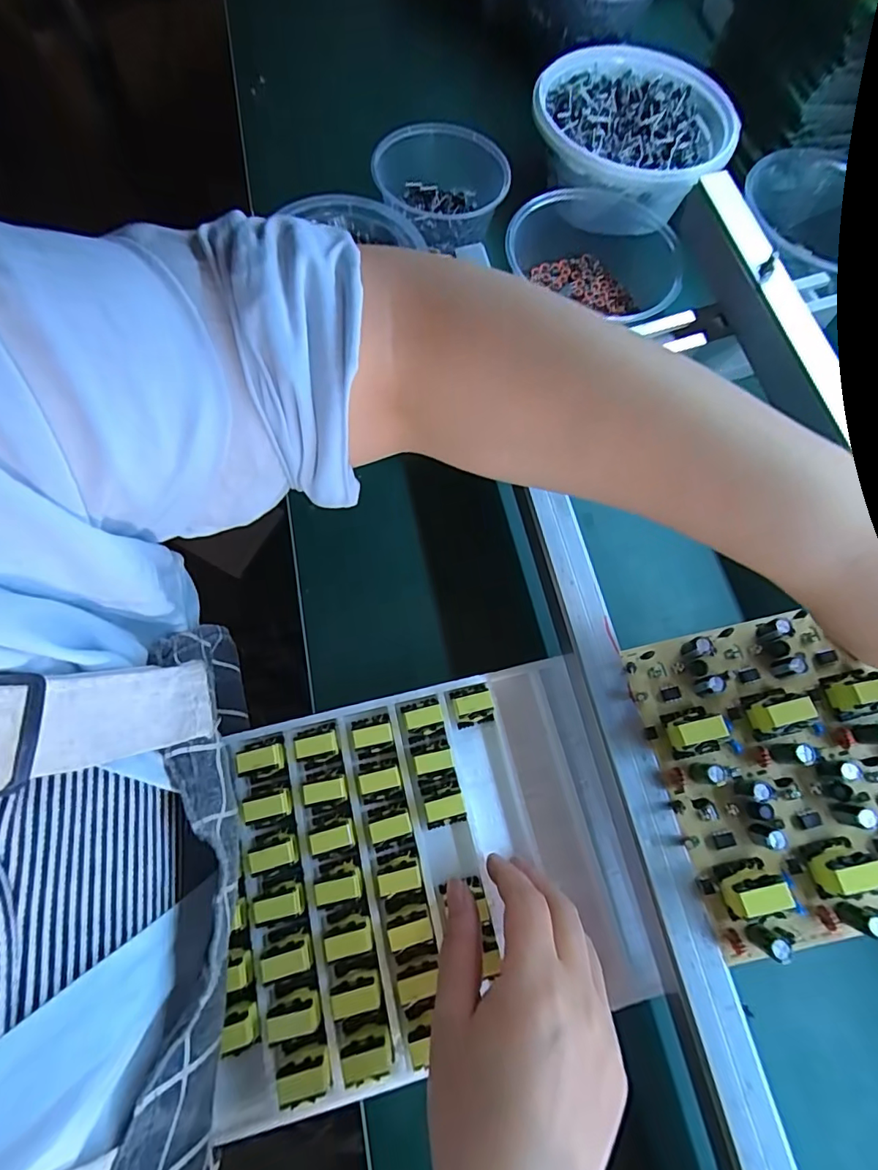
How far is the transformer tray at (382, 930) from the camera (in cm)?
28.3
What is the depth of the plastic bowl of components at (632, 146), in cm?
48.8
